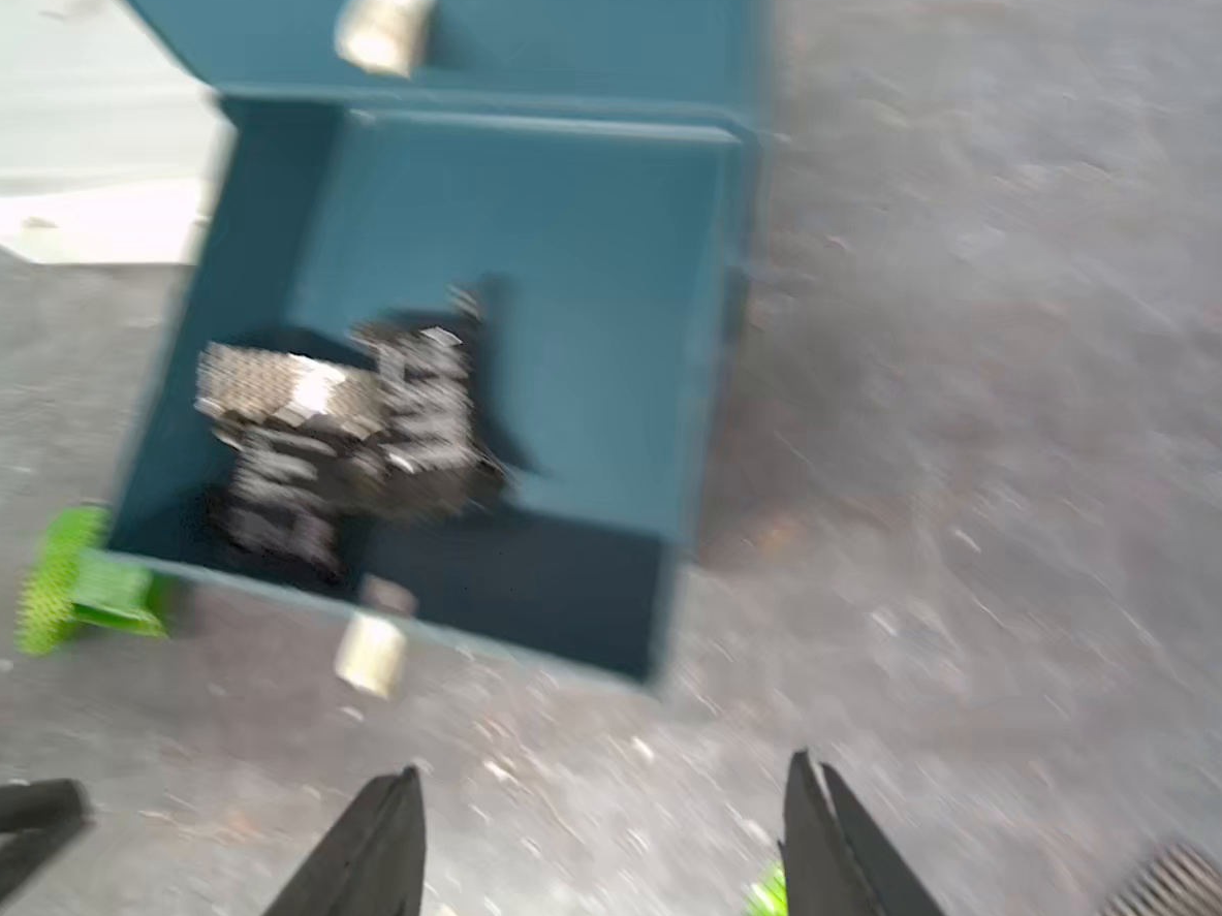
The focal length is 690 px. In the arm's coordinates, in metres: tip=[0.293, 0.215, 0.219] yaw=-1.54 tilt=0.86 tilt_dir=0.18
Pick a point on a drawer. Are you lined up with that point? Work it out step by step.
Drawer: pixel (371, 208)
Spot straight below the gripper: (682, 767)
Gap right in the image ≈ -0.118 m
Gap up in the image ≈ 0.204 m
Image right, in the arm's axes = (cos(yaw), sin(yaw)) = (cos(-1.54), sin(-1.54)) = (0.031, -1.000)
Image up, in the arm's axes = (-sin(yaw), cos(yaw)) = (1.000, 0.031)
Move = gap right * image right + gap up * image up = -0.118 * (0.031, -1.000) + 0.204 * (1.000, 0.031) = (0.200, 0.124) m
New position = tip + move = (0.293, 0.215) + (0.200, 0.124) = (0.493, 0.339) m
Distance to move = sqrt(0.200^2 + 0.124^2) = 0.235 m
Lined up (within 0.02 m)? 0.235 >= 0.02, so no
